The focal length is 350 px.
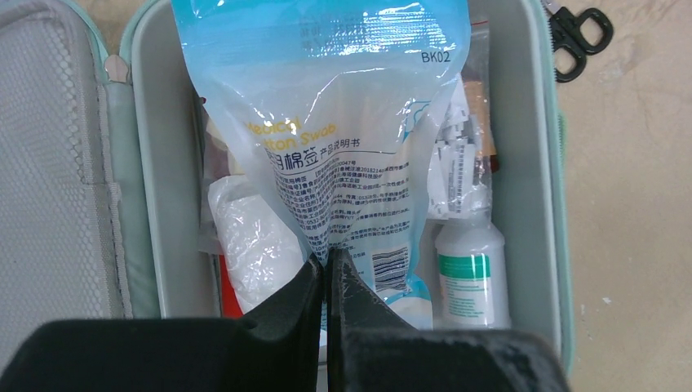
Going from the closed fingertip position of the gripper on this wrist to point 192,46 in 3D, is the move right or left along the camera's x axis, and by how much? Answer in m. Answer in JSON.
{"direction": "left", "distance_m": 0.038}

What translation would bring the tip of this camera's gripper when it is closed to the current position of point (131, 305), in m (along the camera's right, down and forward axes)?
(-0.101, 0.028, 0.024)

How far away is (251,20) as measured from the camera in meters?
0.100

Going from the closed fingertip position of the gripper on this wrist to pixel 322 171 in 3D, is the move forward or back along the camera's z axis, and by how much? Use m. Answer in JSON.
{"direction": "back", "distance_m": 0.034}

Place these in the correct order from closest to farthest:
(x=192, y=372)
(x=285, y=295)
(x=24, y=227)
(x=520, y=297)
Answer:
(x=192, y=372)
(x=285, y=295)
(x=24, y=227)
(x=520, y=297)

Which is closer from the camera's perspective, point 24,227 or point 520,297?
point 24,227

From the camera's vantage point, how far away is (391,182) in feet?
0.434

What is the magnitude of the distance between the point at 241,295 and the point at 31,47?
171 millimetres

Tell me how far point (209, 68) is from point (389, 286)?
118 millimetres

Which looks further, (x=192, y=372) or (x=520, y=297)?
(x=520, y=297)

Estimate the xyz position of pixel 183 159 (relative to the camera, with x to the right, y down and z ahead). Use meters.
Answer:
(-0.105, -0.025, 0.218)

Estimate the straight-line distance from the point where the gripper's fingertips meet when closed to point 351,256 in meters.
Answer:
0.008

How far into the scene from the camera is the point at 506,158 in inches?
8.86

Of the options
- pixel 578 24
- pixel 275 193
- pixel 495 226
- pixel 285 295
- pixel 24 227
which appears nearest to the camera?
pixel 285 295

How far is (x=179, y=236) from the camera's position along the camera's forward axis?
20.4cm

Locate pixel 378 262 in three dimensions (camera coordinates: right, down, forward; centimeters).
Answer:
(1.2, 2.8, 15.6)

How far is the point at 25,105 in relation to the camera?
17.4 cm

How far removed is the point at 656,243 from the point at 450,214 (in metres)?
0.201

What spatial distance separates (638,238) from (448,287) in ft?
0.590

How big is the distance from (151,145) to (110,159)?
0.020 meters

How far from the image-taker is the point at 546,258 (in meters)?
0.197

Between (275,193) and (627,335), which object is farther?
(627,335)

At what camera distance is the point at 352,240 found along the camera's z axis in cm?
14.4

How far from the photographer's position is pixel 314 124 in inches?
4.19

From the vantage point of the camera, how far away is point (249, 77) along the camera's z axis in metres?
0.102

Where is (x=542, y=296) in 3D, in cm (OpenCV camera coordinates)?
(11.2, 5.7, 20.4)

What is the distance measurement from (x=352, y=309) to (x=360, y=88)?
2.61 inches
